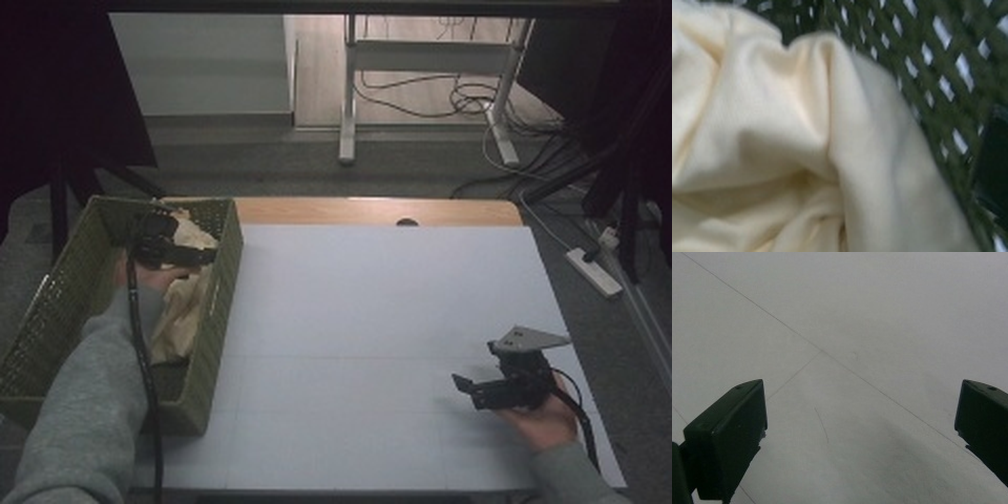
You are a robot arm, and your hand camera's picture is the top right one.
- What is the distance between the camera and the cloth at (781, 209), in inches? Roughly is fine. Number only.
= 6
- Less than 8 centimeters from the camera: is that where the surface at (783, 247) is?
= nope
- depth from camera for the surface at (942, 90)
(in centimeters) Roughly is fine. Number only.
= 12
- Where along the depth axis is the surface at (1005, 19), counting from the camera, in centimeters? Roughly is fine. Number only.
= 10
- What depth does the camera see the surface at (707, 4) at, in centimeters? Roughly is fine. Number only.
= 16
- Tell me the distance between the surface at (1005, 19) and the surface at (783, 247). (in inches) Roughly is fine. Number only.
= 4
